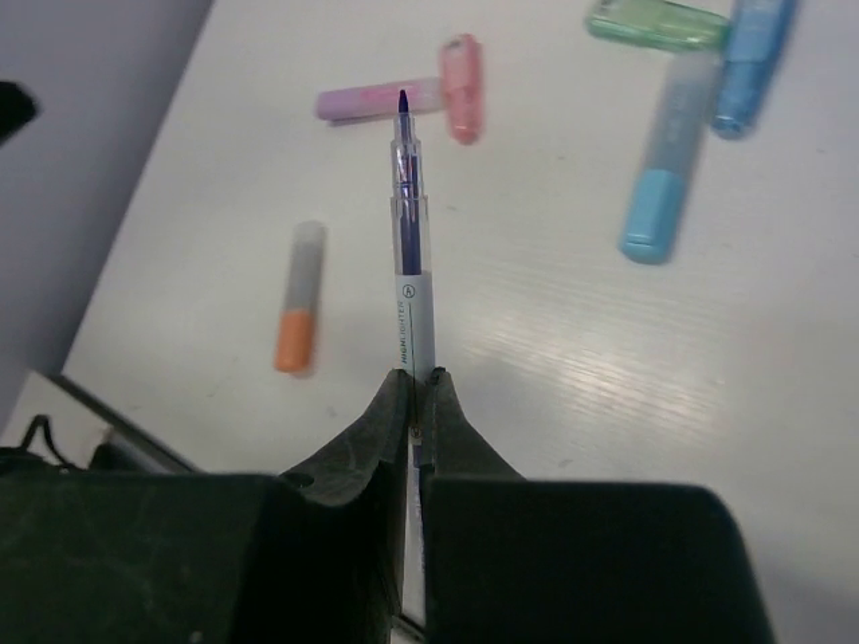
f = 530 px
Which of these is closer to the viewer: the green marker seen at (x=646, y=23) or the orange marker seen at (x=297, y=332)? Answer in a sentence.
Between the green marker seen at (x=646, y=23) and the orange marker seen at (x=297, y=332), the one that comes first in depth is the green marker.
Determine whether the light blue marker seen at (x=693, y=73) is narrower than 60 millimetres.
Yes.
